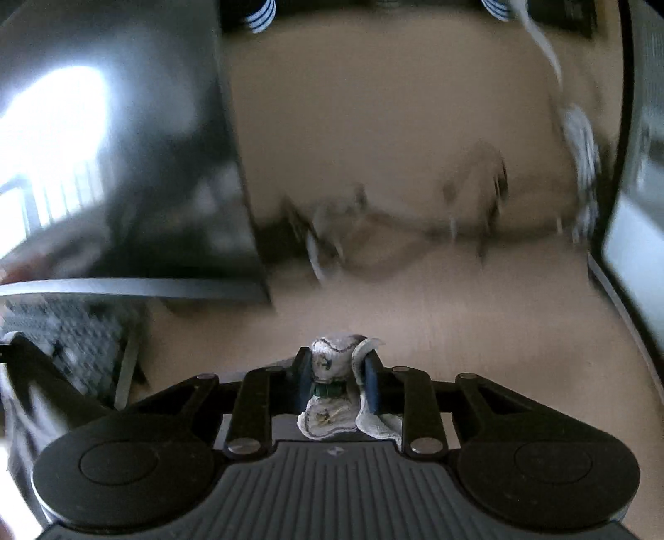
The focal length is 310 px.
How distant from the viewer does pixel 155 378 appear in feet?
0.91

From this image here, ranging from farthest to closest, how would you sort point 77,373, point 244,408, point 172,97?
point 77,373 → point 172,97 → point 244,408

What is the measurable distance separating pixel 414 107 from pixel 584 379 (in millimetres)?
332

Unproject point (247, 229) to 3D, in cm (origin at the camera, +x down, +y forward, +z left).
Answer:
(-3.2, 18.6, 5.6)

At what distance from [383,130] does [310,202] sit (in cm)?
12.9

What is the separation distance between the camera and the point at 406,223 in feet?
1.28

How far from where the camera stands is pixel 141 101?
14.5 centimetres

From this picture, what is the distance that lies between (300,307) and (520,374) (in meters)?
0.23

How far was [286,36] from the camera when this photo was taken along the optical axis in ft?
0.85

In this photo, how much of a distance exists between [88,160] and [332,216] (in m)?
0.27

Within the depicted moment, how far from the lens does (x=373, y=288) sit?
1.134ft

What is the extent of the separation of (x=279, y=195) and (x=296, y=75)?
6.10 inches

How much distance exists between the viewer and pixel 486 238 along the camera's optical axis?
0.35 m

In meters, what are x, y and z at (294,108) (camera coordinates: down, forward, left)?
(-0.198, 0.314, 0.050)

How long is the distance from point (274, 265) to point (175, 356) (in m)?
0.17

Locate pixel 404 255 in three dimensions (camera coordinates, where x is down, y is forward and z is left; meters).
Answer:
(-0.033, 0.383, -0.085)

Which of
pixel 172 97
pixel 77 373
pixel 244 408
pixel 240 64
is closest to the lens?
pixel 244 408

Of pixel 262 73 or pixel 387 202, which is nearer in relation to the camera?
pixel 262 73

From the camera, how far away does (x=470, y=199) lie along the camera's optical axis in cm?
35.3

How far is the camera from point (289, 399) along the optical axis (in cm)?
9.5

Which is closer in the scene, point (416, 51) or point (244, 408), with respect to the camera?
point (244, 408)

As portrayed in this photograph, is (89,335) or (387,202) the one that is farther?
(387,202)

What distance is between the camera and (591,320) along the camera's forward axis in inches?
10.14
